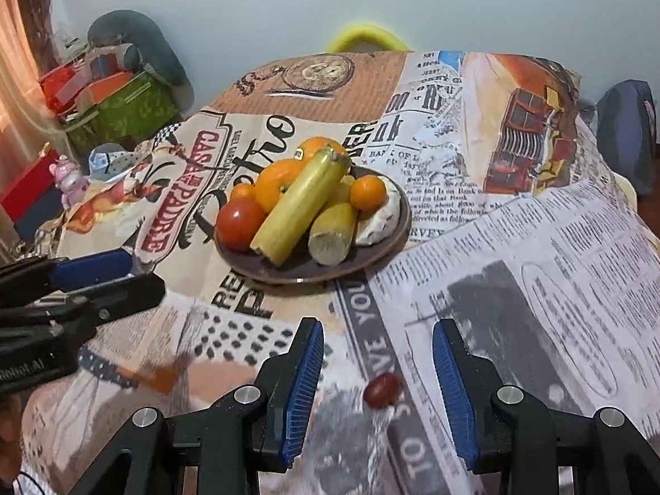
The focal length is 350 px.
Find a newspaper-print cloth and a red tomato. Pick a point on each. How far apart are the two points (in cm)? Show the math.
Newspaper-print cloth: pixel (554, 266), depth: about 27.0 cm
Red tomato: pixel (238, 221), depth: about 29.2 cm
Gap in the image plane: about 27.7 cm
Depth gap = 29.2 - 27.0 = 2.2 cm
Straight-line distance = sqrt(gap in the image plane^2 + depth gap^2) = sqrt(27.7^2 + 2.2^2) = 27.8 cm
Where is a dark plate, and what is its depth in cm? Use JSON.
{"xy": [385, 244], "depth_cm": 30.3}
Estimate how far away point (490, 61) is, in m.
0.503
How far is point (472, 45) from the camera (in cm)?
113.6
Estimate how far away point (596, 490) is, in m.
0.049
